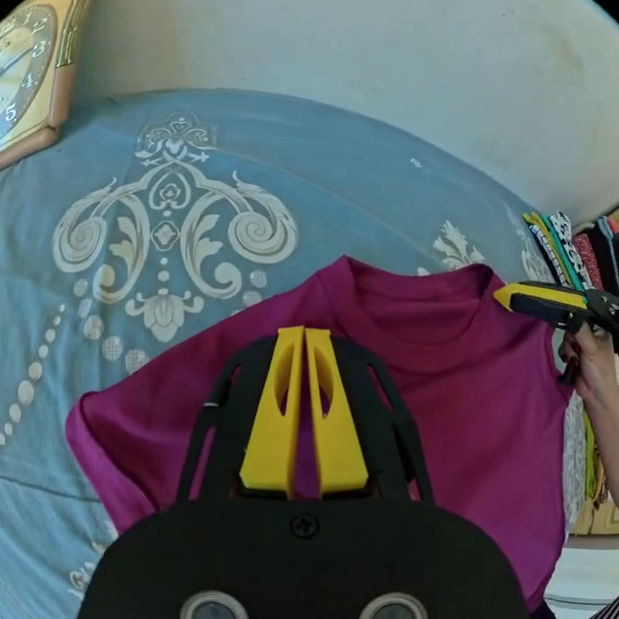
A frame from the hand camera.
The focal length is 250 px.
estimated 3D distance, the spot at pixel (431, 359) to the spot at pixel (478, 218): 37 centimeters
more remote of the spot at pixel (277, 173) and the spot at pixel (274, 551): the spot at pixel (277, 173)
lens-to-spot at pixel (478, 218) distance: 42 centimeters
the spot at pixel (244, 246) camera depth: 23 centimeters
